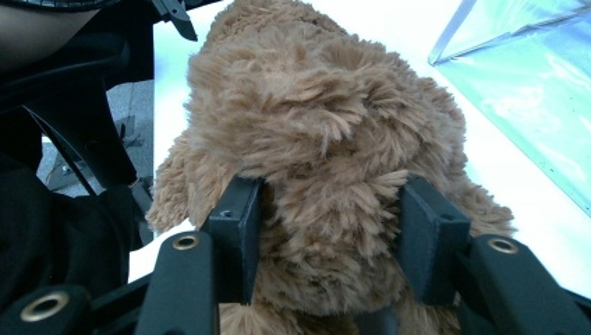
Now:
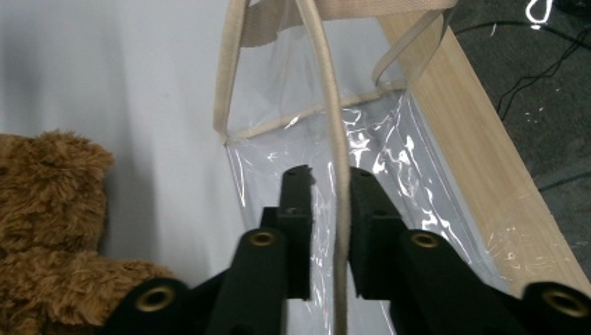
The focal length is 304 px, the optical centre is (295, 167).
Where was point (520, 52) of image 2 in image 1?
out of view
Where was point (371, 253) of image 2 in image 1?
on the gripper
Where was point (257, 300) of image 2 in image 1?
on the gripper
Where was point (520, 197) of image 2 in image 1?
out of view
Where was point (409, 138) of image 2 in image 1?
out of view
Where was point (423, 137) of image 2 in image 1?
out of view
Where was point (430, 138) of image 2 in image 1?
out of view
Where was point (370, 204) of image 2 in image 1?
on the gripper
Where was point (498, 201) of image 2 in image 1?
out of view
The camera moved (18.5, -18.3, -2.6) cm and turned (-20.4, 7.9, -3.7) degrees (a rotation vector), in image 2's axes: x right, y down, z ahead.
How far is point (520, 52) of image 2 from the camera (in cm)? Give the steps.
Match in image 1: out of view, so can't triangulate
Depth ≈ 115.0 cm
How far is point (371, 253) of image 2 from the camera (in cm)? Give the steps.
Match in image 1: it moves with the camera, so can't triangulate
Depth ≈ 7.6 cm
